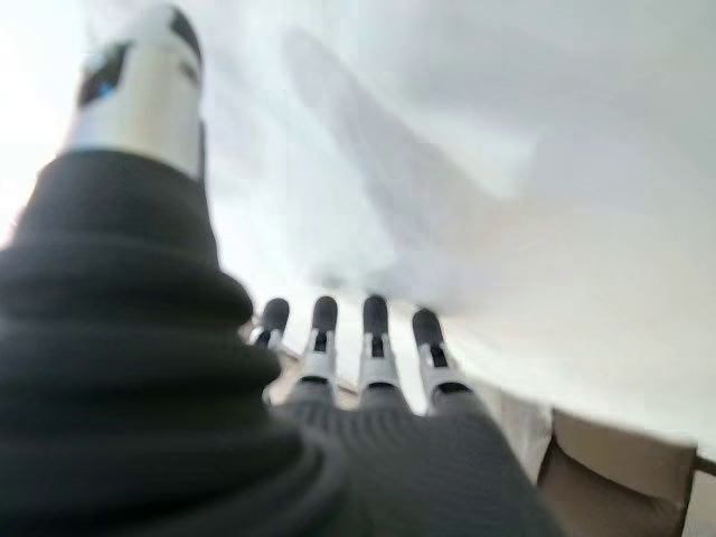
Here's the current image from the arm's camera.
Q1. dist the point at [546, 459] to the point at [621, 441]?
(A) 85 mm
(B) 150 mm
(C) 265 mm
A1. B

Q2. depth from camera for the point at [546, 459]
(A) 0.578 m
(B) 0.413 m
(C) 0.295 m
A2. A

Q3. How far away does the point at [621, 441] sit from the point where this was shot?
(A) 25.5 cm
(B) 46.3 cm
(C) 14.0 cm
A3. B

